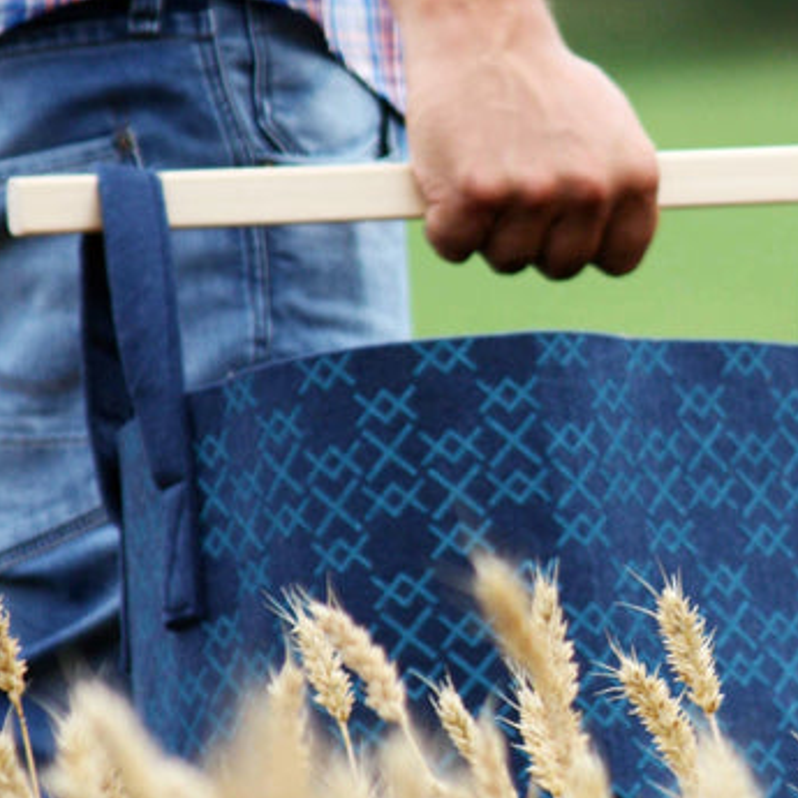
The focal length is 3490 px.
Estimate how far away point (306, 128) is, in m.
1.654
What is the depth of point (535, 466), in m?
1.499
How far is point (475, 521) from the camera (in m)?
1.504
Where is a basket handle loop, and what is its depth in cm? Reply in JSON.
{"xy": [142, 364], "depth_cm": 149.1}
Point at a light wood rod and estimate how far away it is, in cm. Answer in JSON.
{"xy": [403, 195], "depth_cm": 150.3}
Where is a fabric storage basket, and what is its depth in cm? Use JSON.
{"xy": [528, 496], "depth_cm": 150.1}
